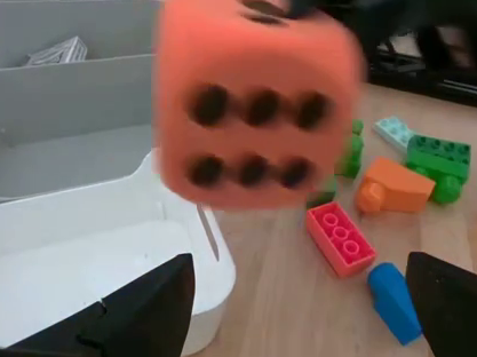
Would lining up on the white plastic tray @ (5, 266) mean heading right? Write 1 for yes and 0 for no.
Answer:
0
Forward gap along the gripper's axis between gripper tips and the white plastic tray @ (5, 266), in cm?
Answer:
14.4 cm
